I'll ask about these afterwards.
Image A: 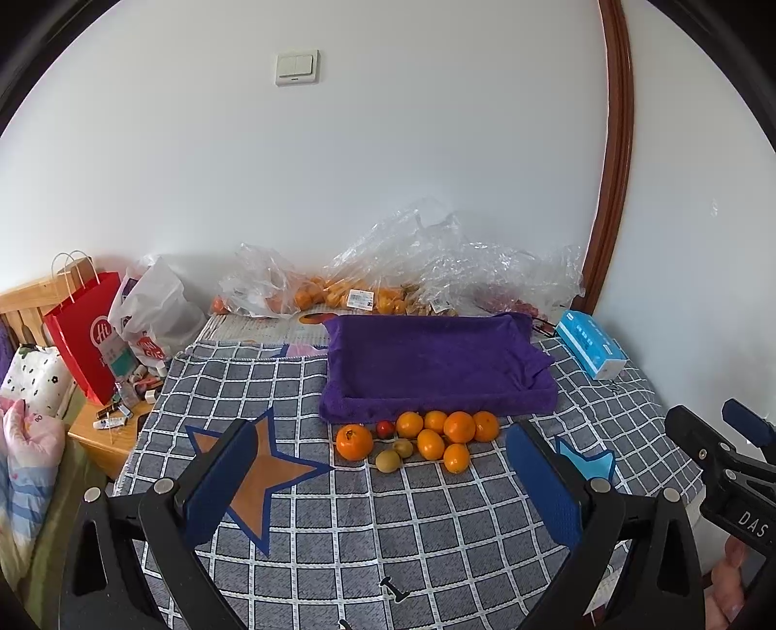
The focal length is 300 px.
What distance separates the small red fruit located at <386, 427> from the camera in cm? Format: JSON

{"estimate_cm": 35.1}

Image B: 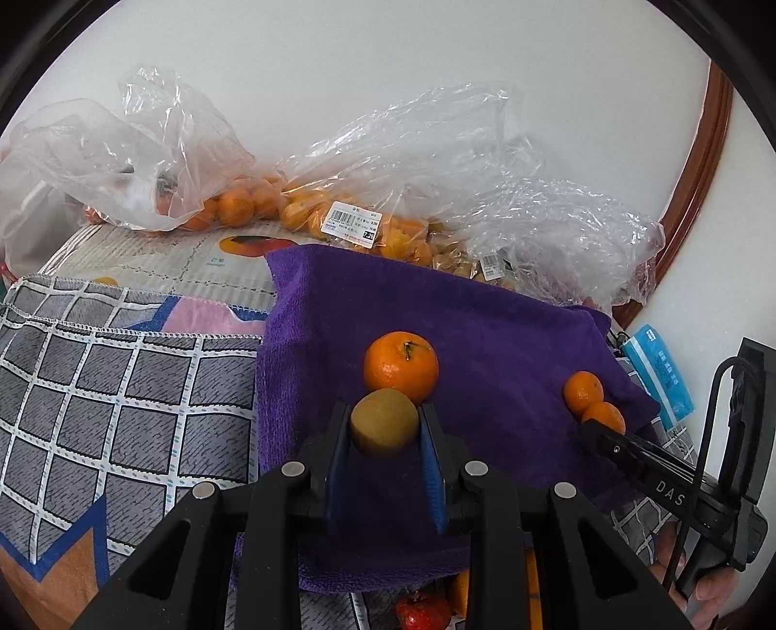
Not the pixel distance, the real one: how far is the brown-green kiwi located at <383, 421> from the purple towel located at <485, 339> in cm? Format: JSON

{"estimate_cm": 17.2}

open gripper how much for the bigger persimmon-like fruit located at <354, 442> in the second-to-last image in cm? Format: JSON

{"estimate_cm": 4.3}

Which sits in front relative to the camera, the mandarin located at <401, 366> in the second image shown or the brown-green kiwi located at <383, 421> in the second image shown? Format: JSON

{"estimate": "brown-green kiwi"}

